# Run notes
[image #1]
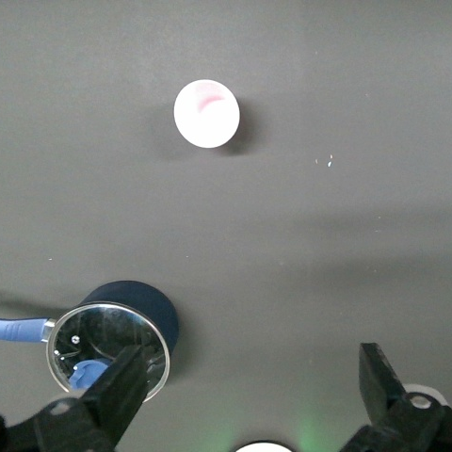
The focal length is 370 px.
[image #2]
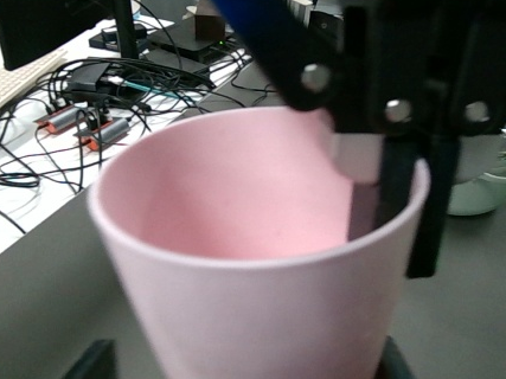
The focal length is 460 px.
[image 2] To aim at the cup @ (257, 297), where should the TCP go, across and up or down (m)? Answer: 0.008 m right and 0.048 m up
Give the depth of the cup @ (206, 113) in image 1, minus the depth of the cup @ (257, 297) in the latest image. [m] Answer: 0.380 m
